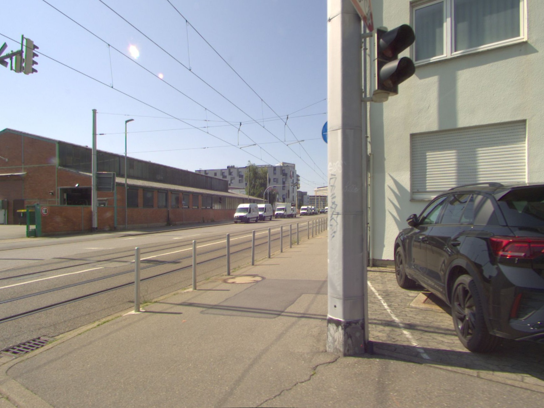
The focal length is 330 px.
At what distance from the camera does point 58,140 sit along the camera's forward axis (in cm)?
2977

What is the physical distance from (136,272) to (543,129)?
8.90 metres

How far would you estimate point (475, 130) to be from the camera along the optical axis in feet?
22.4

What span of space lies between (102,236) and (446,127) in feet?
71.6

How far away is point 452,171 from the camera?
23.0 feet

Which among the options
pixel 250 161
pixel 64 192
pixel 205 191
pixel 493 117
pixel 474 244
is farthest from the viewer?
pixel 250 161

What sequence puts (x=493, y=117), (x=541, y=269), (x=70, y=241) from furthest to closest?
(x=70, y=241), (x=493, y=117), (x=541, y=269)

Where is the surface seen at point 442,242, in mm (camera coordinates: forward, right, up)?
(3784, 1891, -415)

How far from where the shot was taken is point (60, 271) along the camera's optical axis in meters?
8.12

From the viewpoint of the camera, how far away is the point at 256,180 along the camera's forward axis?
77622 millimetres

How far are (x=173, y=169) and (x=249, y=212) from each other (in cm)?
1318

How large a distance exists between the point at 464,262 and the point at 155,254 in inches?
394

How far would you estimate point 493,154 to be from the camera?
6646 millimetres

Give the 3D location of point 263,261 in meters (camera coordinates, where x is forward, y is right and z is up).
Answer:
(9.77, -0.27, -1.62)

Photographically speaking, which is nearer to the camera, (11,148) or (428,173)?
(428,173)

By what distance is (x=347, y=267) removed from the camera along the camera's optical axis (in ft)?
26.1

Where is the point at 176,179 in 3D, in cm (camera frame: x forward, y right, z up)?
(4862, -1411, 349)

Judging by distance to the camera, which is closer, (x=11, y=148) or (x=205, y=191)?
(x=11, y=148)

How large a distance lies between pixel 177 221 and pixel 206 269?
30437mm

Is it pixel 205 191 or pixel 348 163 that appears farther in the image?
pixel 205 191

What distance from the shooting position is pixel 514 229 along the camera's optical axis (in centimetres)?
274

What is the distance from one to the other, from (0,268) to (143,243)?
8.24 meters

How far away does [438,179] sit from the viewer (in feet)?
23.4
